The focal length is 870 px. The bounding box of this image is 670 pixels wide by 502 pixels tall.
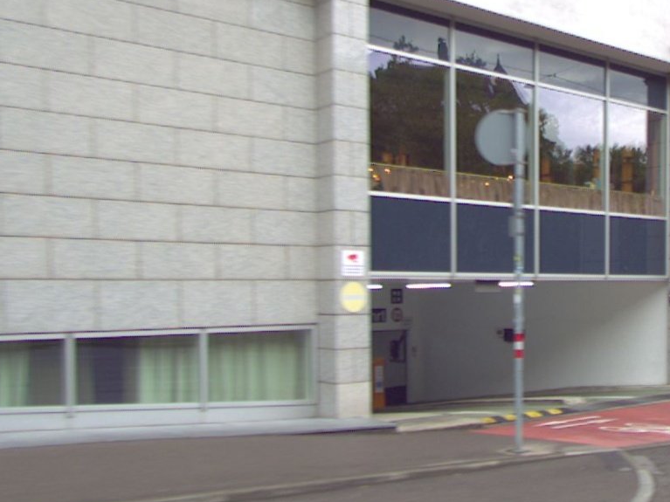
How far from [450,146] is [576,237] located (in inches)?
127

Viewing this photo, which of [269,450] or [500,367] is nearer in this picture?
[269,450]

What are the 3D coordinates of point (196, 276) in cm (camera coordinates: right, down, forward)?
(-176, 34, 1171)

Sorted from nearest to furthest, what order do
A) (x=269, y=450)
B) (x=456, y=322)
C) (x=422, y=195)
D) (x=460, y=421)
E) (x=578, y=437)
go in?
1. (x=269, y=450)
2. (x=578, y=437)
3. (x=460, y=421)
4. (x=422, y=195)
5. (x=456, y=322)

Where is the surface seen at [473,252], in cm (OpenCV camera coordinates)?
(231, 2, 1428)

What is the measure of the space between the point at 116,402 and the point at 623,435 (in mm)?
6390

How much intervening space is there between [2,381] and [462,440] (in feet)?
17.8

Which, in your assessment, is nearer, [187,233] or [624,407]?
[187,233]

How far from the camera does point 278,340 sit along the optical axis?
12.7 metres

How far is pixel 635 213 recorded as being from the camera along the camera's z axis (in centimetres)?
1658

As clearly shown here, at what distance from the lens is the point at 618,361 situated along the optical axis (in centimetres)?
1844

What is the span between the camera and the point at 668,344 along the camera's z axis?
683 inches

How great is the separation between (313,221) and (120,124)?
2865 mm

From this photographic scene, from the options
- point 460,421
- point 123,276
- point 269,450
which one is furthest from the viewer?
point 460,421

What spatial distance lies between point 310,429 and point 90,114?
4.48 m

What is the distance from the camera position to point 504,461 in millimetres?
8696

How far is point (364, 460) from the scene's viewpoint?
8350 millimetres

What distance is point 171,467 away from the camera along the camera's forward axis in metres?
7.89

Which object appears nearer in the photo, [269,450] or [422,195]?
[269,450]

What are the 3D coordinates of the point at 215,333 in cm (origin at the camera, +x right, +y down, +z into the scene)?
(-160, 111, 1219)

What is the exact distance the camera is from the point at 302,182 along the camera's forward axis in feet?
41.2

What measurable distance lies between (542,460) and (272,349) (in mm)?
4948

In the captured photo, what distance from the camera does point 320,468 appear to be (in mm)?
7955
